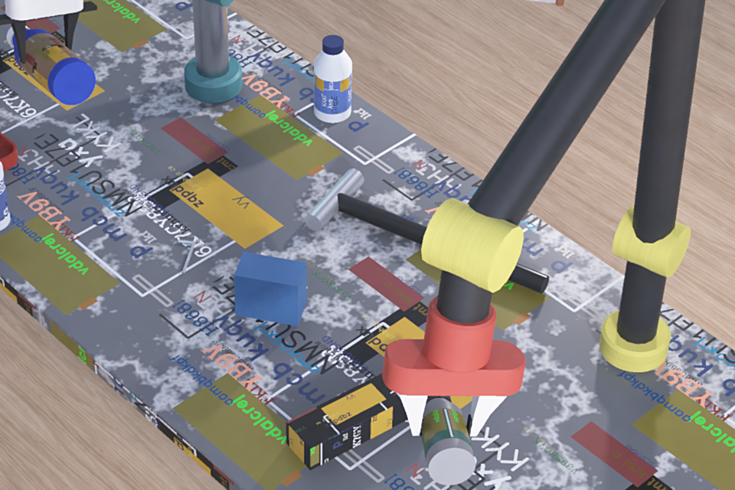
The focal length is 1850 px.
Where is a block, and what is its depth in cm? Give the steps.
Pixel: (270, 289)
Edges: (234, 282), (306, 295)
Apparent size = √((306 - 234)² + (295 - 282)²) = 73 px
Real size ≈ 9.1 cm
Depth = focal length × real size / apparent size = 1850 × 9.1 / 73 = 230.6 cm
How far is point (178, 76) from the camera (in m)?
2.689
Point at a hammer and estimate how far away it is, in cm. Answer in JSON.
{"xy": [393, 223], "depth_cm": 243.2}
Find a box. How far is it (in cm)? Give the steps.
Pixel: (344, 422)
Edges: (332, 399), (357, 446)
Apparent size = √((357 - 332)² + (446 - 399)²) = 53 px
Real size ≈ 6.2 cm
Depth = focal length × real size / apparent size = 1850 × 6.2 / 53 = 216.4 cm
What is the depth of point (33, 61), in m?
2.155
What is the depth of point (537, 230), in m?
2.460
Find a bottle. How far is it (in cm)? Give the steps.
Pixel: (332, 81)
Edges: (332, 34), (332, 122)
Apparent size = 122 - 34 = 88 px
Real size ≈ 12.9 cm
Depth = focal length × real size / apparent size = 1850 × 12.9 / 88 = 271.2 cm
